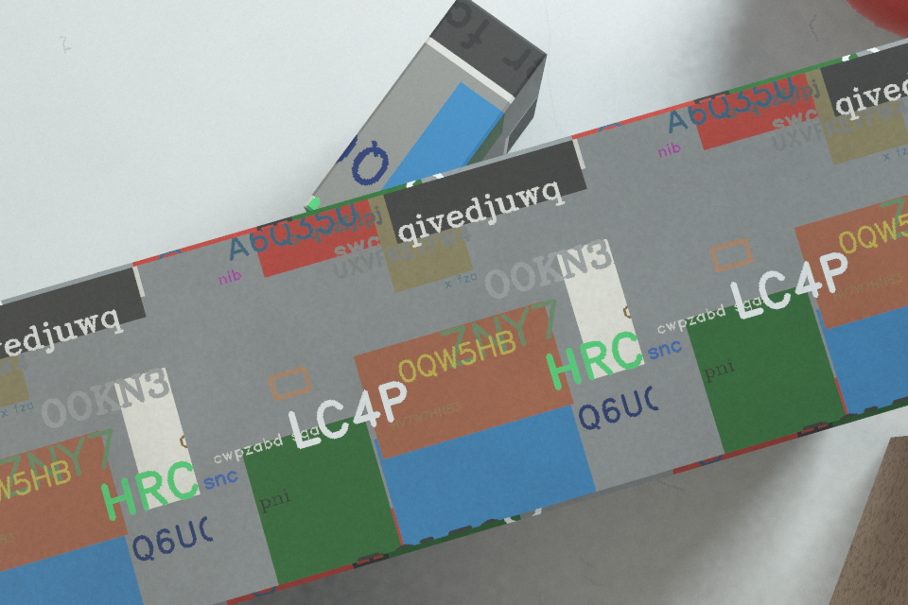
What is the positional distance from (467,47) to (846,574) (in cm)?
19.7

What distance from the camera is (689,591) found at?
1.844 feet

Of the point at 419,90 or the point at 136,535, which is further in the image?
the point at 419,90

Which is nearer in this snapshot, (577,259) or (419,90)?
(577,259)

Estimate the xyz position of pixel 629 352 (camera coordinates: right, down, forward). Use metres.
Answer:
(0.025, 0.007, 0.266)

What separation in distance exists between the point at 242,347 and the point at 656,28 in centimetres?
33.8

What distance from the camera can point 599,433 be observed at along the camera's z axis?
0.870 feet

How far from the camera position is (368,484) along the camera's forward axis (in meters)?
0.265

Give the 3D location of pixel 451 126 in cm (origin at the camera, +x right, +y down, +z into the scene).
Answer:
(-0.1, -4.6, 48.7)

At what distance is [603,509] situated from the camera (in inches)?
22.22

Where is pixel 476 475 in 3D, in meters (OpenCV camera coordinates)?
(0.003, 0.025, 0.265)

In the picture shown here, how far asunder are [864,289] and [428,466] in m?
0.067

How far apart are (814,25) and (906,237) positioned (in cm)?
32.3

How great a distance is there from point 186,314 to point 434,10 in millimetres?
327

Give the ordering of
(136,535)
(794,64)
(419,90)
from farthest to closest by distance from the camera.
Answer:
1. (794,64)
2. (419,90)
3. (136,535)

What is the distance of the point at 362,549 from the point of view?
0.264 meters

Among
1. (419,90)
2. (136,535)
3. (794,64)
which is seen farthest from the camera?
(794,64)

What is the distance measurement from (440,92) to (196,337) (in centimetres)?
23.2

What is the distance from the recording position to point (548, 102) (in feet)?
1.891

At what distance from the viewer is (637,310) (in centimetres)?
26.7

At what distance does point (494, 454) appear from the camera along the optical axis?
0.265m

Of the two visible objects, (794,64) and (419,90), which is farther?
(794,64)

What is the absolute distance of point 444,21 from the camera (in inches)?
19.28
